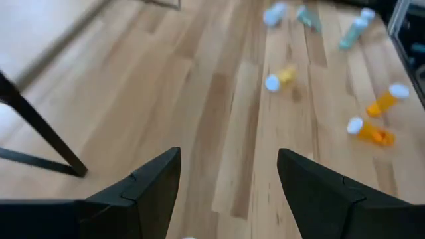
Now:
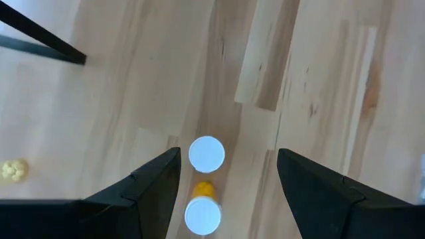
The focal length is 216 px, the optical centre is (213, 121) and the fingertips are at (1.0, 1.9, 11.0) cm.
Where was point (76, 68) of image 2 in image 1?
[75, 180]
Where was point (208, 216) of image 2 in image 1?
out of view
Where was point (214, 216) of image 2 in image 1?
out of view
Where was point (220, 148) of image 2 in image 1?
out of view
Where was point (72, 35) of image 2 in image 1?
[80, 154]
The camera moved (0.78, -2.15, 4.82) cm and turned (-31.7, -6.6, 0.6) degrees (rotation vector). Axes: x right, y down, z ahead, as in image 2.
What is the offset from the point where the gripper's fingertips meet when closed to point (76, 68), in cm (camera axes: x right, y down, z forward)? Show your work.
Match in image 1: (75, 180)
Lens distortion: small
Corrected for the turn = (75, 180) rotated by (31.7, 6.6, -0.6) degrees = (108, 59)
Shift in x = 108 - 76 = 32 px
Pixels from centre = 108 - 213 = -105 px
Depth = (focal length · move right - pixels from centre · move ahead) / shift = (216 · 0.78 - (-105) · 4.82) / 32 = (168.48 - (-506.1)) / 32 = 674.58 / 32 = 21.1 cm
Right of the camera ≈ -13.6 cm
Down from the camera ≈ -5.2 cm
From the fingertips = (right, down, depth) - fingertips = (-13.6, -5.2, 21.1) - (1.0, 1.9, 11.0) = (-14.6, -7.1, 10.1) cm
Is that point where the fingertips would close? no
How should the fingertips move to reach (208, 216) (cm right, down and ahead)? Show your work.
Match in image 1: out of view, so can't triangulate
Depth ≈ 15.0 cm
Right of the camera = (x - centre x) · depth / focal length = (208 - 213) · 15.0 / 216 = -0.3 cm
Down from the camera = (y - centre y) · depth / focal length = (216 - 121) · 15.0 / 216 = 6.6 cm
From the fingertips = (right, down, depth) - fingertips = (-0.3, 6.6, 15.0) - (1.0, 1.9, 11.0) = (-1.3, 4.7, 4.0) cm
Is that point where the fingertips would close? no
